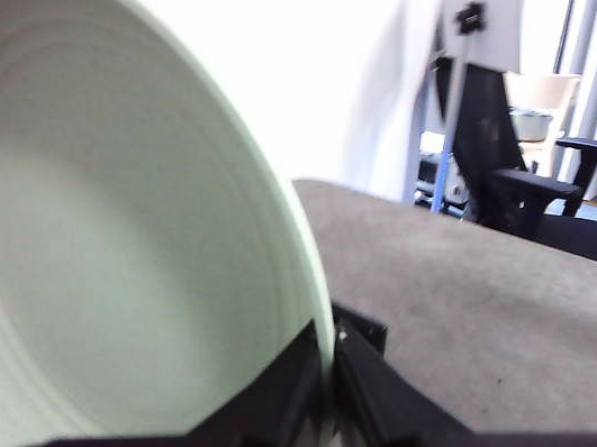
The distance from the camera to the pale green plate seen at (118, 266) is 6.7 inches.
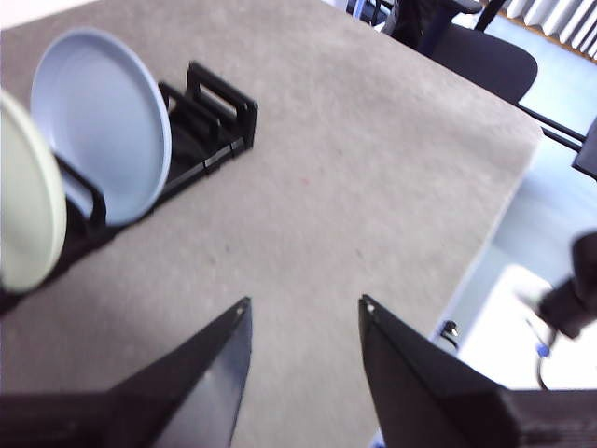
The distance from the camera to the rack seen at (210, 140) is 22.1 inches.
